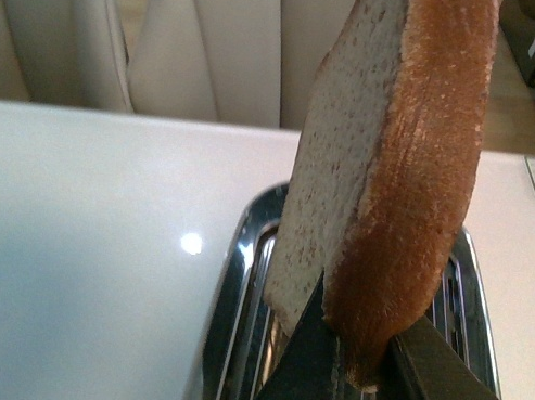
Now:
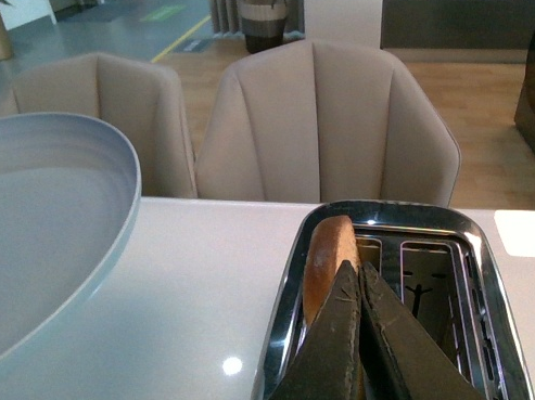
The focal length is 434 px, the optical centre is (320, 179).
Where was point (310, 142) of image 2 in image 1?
[272, 46]
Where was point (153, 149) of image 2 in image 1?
[73, 44]
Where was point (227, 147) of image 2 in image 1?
[167, 49]
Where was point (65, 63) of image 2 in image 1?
out of view
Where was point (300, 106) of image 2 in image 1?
[260, 0]
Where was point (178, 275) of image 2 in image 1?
[104, 221]
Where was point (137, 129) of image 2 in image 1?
[50, 15]
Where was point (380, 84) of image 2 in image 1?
out of view
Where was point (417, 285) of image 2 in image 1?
hidden
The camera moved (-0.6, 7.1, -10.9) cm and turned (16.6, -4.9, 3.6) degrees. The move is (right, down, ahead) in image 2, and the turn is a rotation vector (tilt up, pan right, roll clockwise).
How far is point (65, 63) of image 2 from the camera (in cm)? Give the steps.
In image 1: out of view, so can't triangulate
Estimated depth ≈ 83.5 cm
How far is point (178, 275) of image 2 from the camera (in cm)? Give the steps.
In image 1: (104, 221)
Lens distortion: small
Without the rotation = (104, 221) rotated by (-16.6, 4.9, -3.6) degrees = (141, 364)
Disparity in y = 364 - 275 = 89 px
Pixels from centre = 364 - 179 = 185 px
Depth = (focal length · move down - pixels from centre · move ahead) / disparity = (434 · 7.1 - 185 · (-10.9)) / 89 = (3081.4 - (-2016.5)) / 89 = 5097.9 / 89 = 57.3 cm
